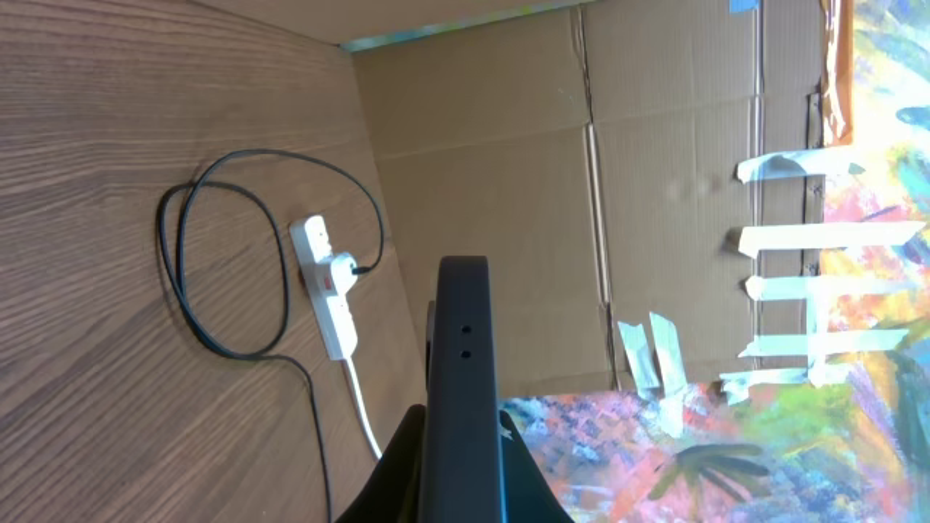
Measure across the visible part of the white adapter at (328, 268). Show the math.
Actual size ≈ 20.3 cm
Edges: (312, 216), (354, 347)
Size in the image = sqrt((354 - 312)^2 + (347 - 216)^2) = 138 px
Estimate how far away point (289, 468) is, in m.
0.55
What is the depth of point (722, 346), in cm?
103.8
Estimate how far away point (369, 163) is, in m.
0.95
